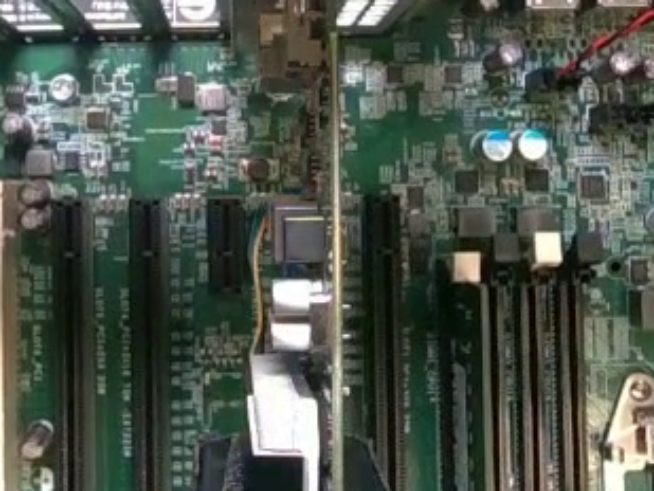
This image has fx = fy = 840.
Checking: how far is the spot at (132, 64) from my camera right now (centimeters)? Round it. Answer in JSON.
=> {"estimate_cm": 22}
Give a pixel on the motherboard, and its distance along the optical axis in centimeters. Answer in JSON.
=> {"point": [602, 183], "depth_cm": 23}
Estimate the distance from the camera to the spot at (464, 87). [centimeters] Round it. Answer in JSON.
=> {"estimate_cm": 23}
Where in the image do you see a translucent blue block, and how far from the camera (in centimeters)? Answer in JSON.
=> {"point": null, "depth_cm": null}
